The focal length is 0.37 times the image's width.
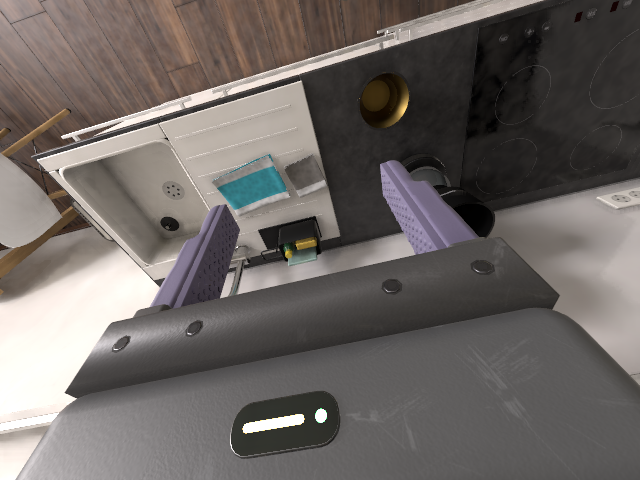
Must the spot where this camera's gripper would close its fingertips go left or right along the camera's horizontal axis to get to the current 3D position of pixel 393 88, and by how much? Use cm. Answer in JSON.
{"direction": "right", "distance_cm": 19.8}

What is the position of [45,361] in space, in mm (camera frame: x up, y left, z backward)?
(-446, 1008, -935)

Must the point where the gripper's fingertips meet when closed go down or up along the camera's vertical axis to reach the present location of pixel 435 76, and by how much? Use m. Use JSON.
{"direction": "up", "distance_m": 0.405}

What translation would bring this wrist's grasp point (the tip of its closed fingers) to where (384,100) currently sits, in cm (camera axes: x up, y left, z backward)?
(35.5, -18.4, -54.1)

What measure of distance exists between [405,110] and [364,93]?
0.406 feet

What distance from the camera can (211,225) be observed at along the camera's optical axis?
13.2 centimetres

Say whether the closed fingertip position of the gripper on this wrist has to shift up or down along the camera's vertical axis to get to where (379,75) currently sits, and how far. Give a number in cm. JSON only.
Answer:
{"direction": "up", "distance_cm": 36.4}

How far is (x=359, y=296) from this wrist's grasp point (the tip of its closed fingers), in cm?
10.0

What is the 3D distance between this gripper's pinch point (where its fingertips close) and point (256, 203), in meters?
0.735

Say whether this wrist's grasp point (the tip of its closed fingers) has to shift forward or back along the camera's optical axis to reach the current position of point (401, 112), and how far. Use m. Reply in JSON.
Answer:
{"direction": "forward", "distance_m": 0.497}

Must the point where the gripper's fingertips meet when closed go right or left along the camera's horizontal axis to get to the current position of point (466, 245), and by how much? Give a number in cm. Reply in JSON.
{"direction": "right", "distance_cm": 4.6}

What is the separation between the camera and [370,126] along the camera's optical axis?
653mm

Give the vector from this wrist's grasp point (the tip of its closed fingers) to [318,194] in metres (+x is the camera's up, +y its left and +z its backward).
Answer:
(0.128, -0.004, -0.701)

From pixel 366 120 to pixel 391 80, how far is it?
0.108 m

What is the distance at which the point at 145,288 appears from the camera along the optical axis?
1126 millimetres

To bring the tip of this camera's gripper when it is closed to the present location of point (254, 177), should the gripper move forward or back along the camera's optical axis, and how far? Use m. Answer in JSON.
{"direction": "forward", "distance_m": 0.644}

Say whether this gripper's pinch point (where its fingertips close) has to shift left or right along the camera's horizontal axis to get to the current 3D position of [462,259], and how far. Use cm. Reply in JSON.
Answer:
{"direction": "right", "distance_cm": 4.3}

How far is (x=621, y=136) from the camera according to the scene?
0.802 m

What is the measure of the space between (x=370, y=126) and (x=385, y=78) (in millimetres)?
119

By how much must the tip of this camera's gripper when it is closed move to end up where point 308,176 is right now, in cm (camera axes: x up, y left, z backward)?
(17.7, 2.8, -65.5)
